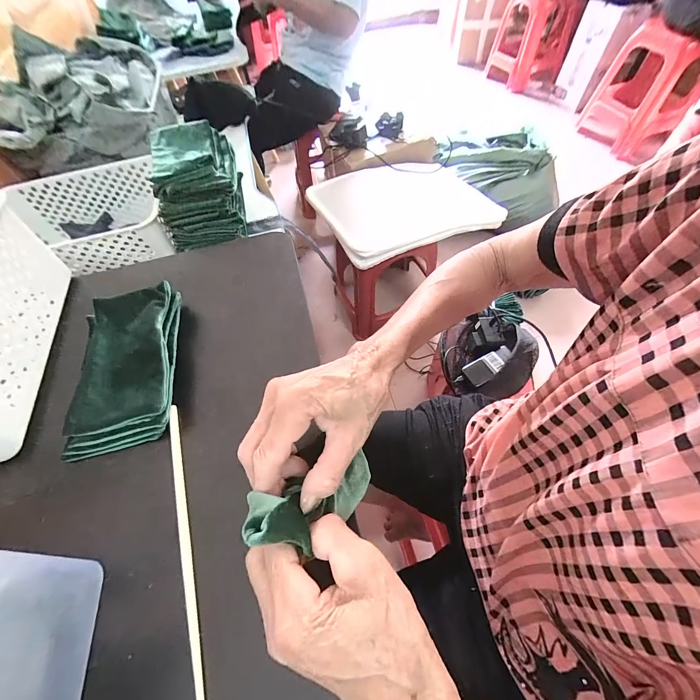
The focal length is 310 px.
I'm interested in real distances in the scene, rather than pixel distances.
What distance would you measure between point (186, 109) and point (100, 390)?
3.489ft

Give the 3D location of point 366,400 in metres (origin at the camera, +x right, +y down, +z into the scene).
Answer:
(0.011, 0.034, 0.211)

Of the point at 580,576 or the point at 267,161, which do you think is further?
the point at 267,161

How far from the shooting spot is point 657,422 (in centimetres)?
18.2

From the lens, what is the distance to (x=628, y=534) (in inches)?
7.33

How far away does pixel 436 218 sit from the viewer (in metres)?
1.356

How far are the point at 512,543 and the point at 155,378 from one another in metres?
0.380

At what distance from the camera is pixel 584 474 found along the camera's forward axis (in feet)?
0.724

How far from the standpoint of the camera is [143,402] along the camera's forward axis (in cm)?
29.9

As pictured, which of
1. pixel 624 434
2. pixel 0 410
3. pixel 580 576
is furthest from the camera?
pixel 0 410

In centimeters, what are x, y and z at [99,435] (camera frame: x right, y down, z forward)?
(-24.3, 8.3, 29.8)

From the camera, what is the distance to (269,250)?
444 mm

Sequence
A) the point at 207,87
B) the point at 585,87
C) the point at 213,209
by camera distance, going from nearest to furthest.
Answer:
the point at 213,209, the point at 207,87, the point at 585,87

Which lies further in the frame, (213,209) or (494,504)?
(213,209)

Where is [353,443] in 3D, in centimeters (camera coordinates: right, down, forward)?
(0.3, 6.3, 20.7)

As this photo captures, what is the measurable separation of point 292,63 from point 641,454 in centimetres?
151.9

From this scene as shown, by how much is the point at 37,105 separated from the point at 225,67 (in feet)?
1.997

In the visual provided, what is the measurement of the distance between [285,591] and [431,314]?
0.226 m

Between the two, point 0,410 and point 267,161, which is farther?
point 267,161

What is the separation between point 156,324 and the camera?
33.5 centimetres

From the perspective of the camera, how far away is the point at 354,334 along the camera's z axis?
4.102 ft

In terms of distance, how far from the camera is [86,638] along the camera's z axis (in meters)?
0.231

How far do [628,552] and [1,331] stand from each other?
0.557 metres
